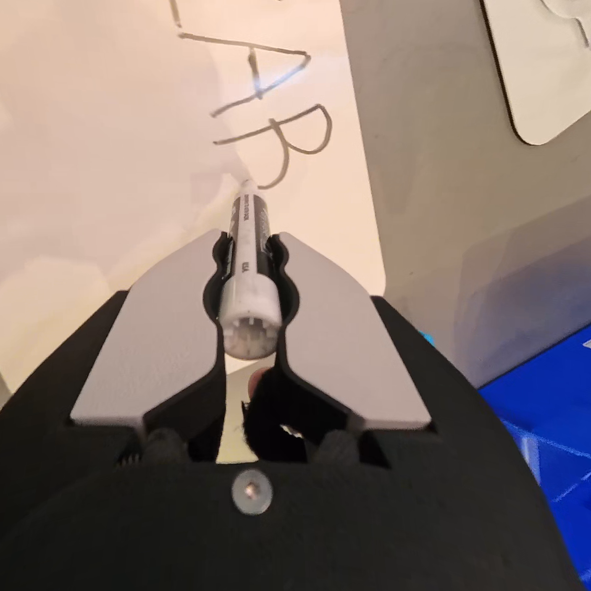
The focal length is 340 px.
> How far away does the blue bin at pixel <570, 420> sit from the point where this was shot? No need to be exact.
It's 27 centimetres away.
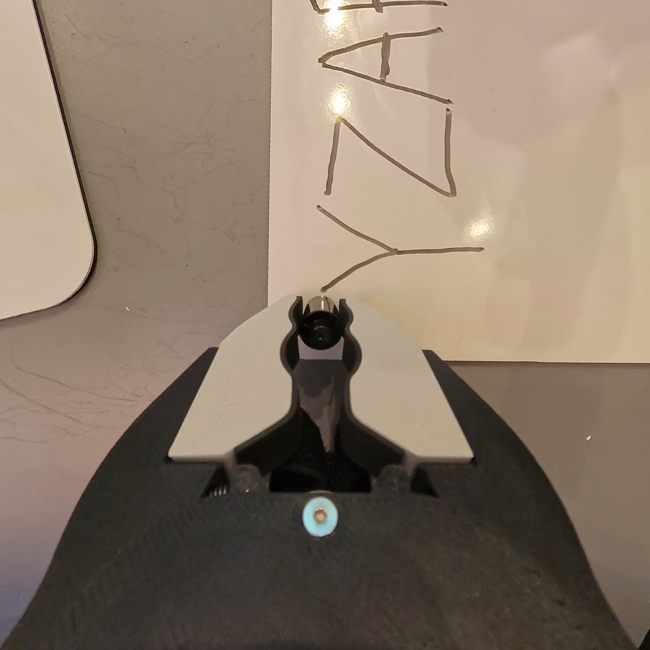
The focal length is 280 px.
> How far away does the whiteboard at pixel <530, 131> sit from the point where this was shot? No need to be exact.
It's 15 centimetres away.
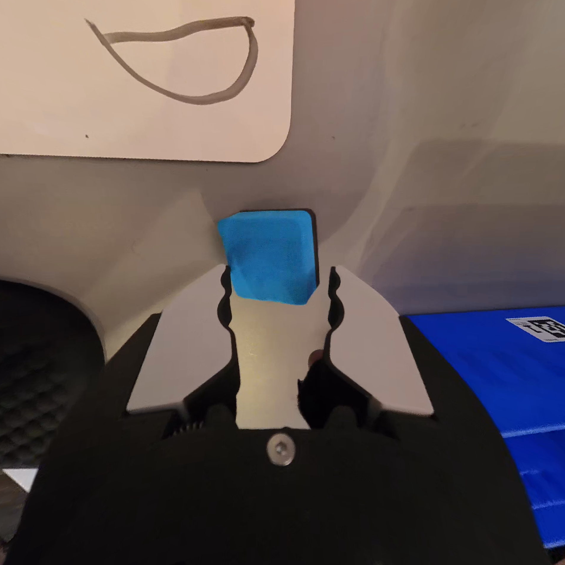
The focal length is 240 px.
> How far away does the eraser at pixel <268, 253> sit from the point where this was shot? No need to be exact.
It's 13 centimetres away.
